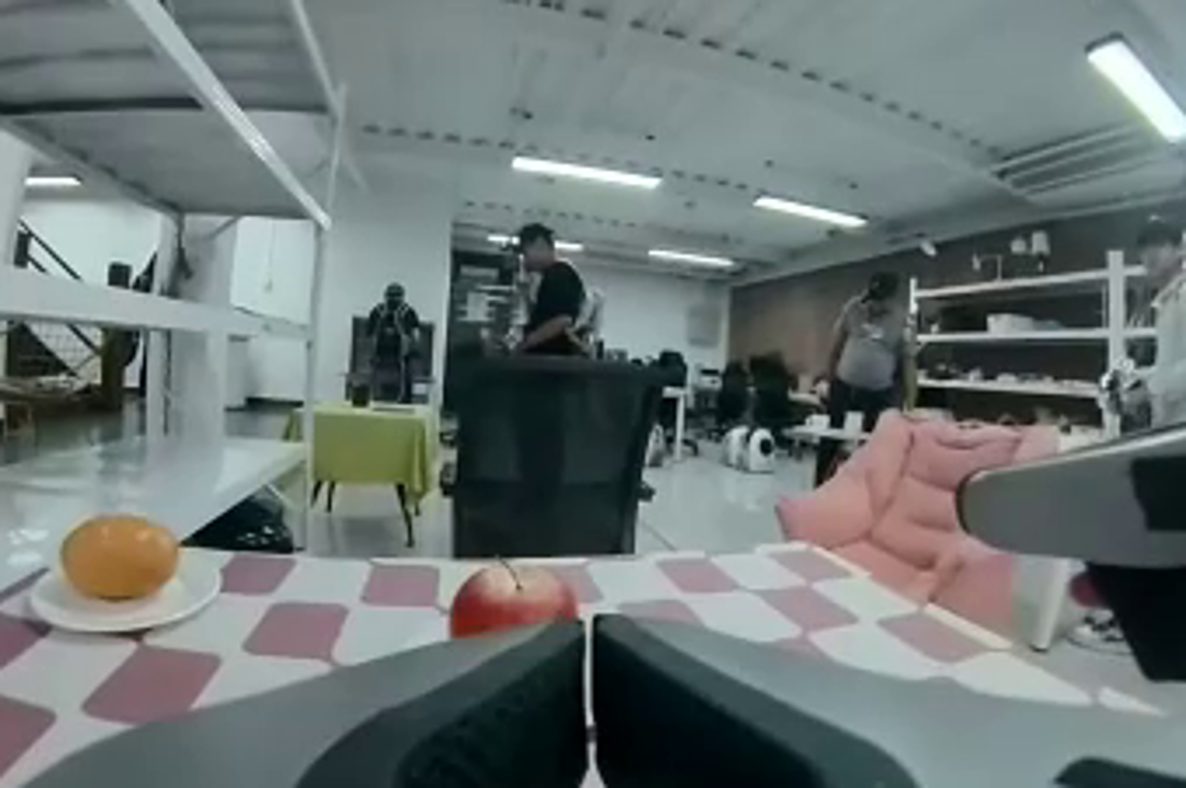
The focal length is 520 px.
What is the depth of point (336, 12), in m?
2.208
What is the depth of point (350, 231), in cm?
464.9
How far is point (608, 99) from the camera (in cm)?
346.5
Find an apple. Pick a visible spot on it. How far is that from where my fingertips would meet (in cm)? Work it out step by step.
Where the fingertips would meet: at (626, 614), depth ≈ 11.0 cm
Apple: at (514, 601), depth ≈ 28.7 cm
Forward = object depth − fingertip depth = 28.7 − 11.0 = 17.7 cm
Right of the fingertips ≈ -5.1 cm
Down from the fingertips ≈ 7.9 cm
Straight-line distance = √(forward² + right² + down²) = √(17.7² + (-5.1)² + 7.9²) = 20.0 cm
